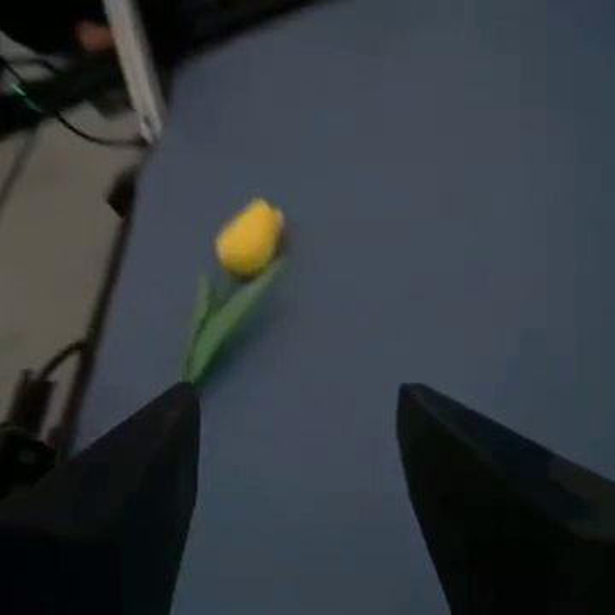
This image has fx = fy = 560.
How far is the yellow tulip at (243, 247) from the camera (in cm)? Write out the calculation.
Physical size ≈ 5.0 cm
Edges: (223, 268), (281, 210)
Size in the image = √((281 - 223)² + (268 - 210)²) = 82 px
Depth = focal length × physical size / size in the image = 560 × 5.0 / 82 = 34.1 cm
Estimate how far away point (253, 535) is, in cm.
25.7
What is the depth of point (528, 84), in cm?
32.4
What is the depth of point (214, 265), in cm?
36.8
